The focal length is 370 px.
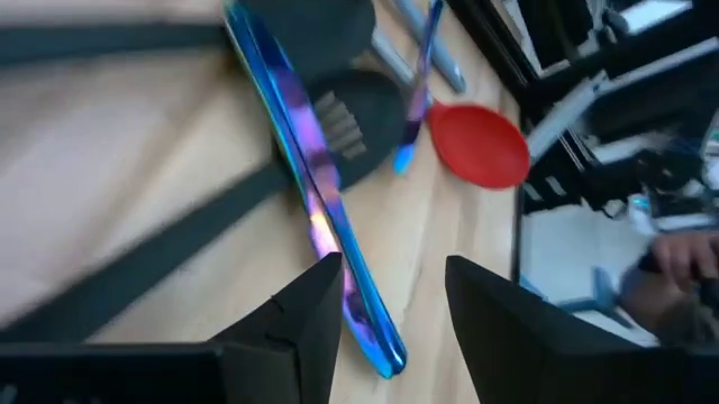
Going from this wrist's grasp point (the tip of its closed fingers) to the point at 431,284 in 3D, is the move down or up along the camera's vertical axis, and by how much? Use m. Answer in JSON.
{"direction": "down", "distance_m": 0.043}

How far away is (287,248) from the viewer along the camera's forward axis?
20.3 centimetres

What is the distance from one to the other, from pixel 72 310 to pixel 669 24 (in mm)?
572

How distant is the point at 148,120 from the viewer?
16.9 centimetres

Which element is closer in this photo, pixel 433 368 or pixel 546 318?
pixel 546 318

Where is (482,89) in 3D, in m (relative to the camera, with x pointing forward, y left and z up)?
(0.450, -0.149, 0.145)

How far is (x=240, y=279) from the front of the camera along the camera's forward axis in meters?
0.180

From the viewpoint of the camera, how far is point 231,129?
198 millimetres

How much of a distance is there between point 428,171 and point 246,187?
0.186m

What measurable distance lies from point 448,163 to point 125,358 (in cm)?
32.2

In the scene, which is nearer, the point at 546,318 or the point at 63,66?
the point at 546,318

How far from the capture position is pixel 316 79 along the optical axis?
23.1cm

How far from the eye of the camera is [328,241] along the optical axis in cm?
20.8

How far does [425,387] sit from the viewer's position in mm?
250

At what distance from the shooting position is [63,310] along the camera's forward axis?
123 millimetres

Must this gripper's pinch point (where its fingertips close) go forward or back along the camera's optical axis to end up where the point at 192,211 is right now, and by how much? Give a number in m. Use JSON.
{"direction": "forward", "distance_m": 0.048}

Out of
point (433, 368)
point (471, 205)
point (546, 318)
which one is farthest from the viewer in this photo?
point (471, 205)

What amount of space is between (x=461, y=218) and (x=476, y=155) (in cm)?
6.1

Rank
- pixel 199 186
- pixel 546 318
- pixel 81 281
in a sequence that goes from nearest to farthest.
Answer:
pixel 546 318
pixel 81 281
pixel 199 186

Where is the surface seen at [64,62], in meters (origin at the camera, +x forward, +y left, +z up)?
(0.139, 0.116, 0.056)

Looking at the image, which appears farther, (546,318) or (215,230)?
(215,230)

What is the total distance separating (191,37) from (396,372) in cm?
21.9

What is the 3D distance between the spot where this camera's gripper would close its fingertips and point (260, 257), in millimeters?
103

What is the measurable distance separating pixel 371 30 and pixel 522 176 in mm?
186

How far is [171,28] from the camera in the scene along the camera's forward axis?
0.175m

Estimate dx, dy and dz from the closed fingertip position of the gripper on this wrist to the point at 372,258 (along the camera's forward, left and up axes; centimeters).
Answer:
(13.8, 0.4, -1.7)

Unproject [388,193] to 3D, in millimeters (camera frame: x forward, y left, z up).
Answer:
(276, -19, 9)
